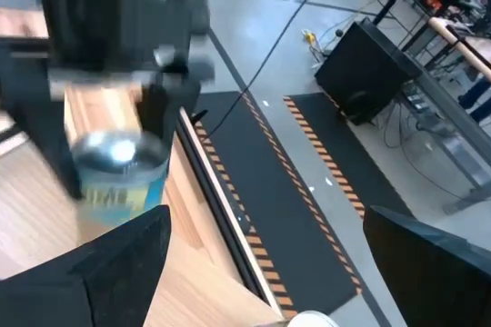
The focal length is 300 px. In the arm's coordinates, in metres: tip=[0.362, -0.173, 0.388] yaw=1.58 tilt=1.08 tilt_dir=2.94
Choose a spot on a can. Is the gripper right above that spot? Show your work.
Can: at (122, 157)
Spot straight below the gripper: below the picture
Gap right in the picture ≈ -0.068 m
Gap up in the picture ≈ 0.085 m
Picture right, in the arm's axes = (cos(yaw), sin(yaw)) = (cos(1.58), sin(1.58)) = (-0.009, 1.000)
Picture up, in the arm's axes = (-sin(yaw), cos(yaw)) = (-1.000, -0.009)
Move = gap right × picture right + gap up × picture up = -0.068 × (-0.009, 1.000) + 0.085 × (-1.000, -0.009) = (-0.084, -0.069) m
Goal = tip + move = (0.362, -0.173) + (-0.084, -0.069) = (0.278, -0.242) m
Distance to move = √((-0.084)² + (-0.069)²) = 0.109 m
Lined up (within 0.02 m)? 0.109 ≥ 0.02, so no
